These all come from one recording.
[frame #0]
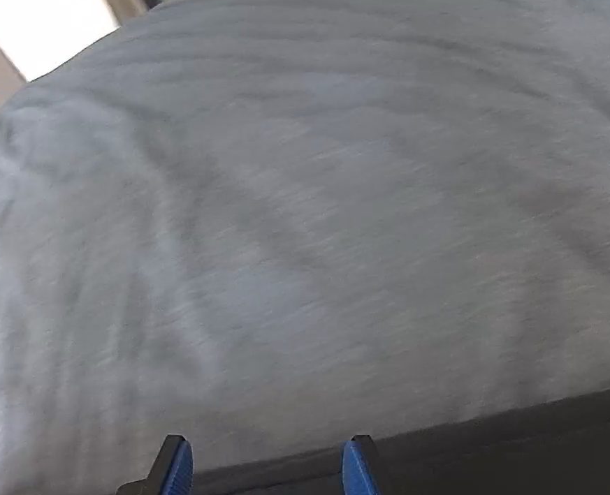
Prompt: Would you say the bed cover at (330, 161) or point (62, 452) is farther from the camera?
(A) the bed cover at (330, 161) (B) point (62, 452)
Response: A

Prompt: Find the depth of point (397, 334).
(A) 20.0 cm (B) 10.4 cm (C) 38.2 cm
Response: A

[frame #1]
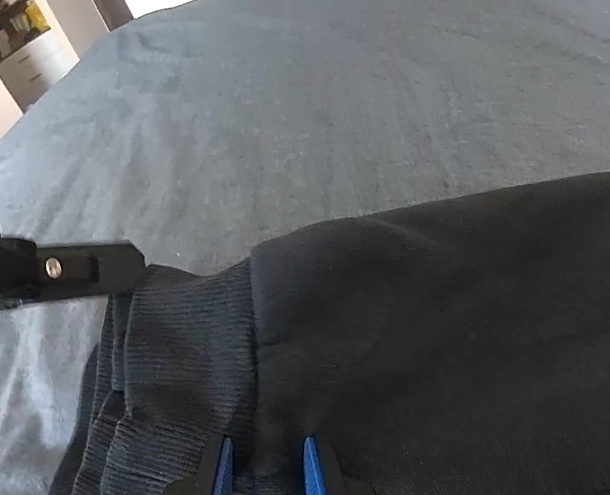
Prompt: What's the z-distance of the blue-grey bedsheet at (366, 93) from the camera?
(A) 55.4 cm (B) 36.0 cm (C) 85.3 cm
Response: B

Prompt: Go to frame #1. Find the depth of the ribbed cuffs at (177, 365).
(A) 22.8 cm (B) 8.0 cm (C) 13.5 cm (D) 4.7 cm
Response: C

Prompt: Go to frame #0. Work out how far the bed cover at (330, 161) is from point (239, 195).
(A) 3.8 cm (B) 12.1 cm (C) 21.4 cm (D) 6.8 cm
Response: D

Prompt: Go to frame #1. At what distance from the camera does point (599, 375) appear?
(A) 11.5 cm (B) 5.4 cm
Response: A

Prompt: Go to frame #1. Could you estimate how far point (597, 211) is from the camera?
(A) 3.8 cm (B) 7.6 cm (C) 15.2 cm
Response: C

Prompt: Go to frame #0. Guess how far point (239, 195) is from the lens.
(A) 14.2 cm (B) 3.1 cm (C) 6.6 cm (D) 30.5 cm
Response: D

